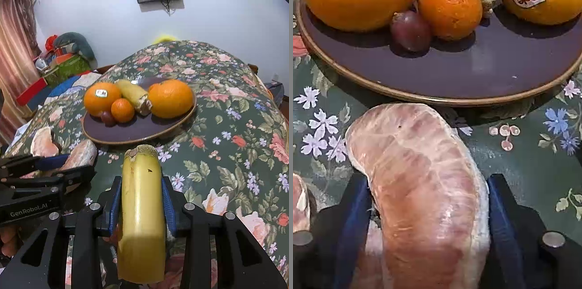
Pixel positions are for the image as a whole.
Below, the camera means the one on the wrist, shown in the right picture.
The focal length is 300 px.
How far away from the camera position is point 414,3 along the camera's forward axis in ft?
0.512

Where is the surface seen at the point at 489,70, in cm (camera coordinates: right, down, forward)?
(2.9, -4.0, 16.1)

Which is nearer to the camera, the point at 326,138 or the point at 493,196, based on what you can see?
the point at 493,196

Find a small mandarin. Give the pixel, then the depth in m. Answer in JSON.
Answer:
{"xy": [450, 8], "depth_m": 0.145}

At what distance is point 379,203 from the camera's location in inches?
4.48

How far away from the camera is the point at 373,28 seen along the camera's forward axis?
0.496 feet

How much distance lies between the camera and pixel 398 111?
0.418ft

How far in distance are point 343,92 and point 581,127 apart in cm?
12.9

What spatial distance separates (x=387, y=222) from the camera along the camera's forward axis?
10.9 centimetres

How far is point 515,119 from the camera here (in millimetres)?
152

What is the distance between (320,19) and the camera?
0.476 feet

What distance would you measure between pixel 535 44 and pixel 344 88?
0.119m

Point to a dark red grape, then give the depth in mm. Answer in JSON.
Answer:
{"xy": [410, 32], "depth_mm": 147}

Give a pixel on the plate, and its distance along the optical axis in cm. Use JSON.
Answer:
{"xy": [477, 74], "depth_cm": 15.8}

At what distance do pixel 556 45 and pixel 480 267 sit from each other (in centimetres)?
13.9

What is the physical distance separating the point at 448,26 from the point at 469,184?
3.48 inches

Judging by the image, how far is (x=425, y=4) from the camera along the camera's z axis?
14.7cm

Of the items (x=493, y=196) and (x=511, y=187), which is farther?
(x=511, y=187)

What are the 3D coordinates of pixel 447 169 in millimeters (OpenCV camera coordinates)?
(4, 9, 110)

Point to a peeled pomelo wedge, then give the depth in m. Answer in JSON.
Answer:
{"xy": [427, 221], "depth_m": 0.102}

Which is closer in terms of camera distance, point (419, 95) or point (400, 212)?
point (400, 212)
